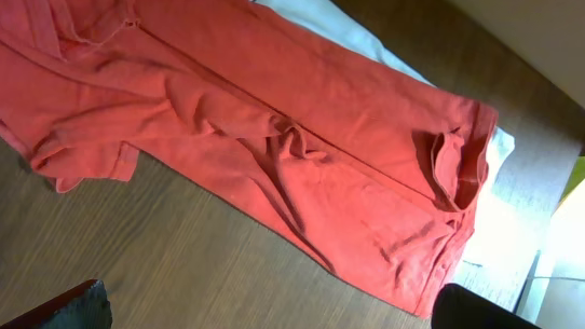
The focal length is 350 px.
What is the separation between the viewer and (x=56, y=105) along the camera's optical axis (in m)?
0.254

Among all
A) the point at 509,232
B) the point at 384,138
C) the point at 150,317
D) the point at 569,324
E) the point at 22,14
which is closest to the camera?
the point at 22,14

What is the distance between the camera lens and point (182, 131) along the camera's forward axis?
28.7cm

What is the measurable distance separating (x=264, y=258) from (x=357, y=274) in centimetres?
9.3

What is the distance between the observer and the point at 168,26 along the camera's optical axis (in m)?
0.282

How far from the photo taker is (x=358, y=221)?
1.101ft

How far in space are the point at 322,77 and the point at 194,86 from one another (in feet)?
0.377

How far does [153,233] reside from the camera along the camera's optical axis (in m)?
0.285

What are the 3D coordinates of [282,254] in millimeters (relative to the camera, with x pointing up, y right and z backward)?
(-82, -10, -318)

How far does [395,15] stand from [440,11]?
0.054 meters

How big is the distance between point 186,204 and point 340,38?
8.22 inches

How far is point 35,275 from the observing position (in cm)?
25.8

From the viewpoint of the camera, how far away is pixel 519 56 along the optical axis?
1.307 ft

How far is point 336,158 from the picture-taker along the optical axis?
1.070 feet

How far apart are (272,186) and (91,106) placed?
160 millimetres

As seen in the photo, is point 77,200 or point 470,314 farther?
point 77,200

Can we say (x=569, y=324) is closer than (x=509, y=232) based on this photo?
No

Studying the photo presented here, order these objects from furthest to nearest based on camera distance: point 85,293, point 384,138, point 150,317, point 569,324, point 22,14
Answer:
1. point 569,324
2. point 384,138
3. point 150,317
4. point 22,14
5. point 85,293

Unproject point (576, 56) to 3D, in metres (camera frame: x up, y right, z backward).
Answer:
(0.107, 0.282, -0.365)

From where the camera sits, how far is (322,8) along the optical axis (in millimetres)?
330

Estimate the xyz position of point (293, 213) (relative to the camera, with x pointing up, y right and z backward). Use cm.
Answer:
(-4.4, 0.0, -31.7)

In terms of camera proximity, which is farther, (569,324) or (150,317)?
(569,324)

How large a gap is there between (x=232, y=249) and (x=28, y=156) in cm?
17.6
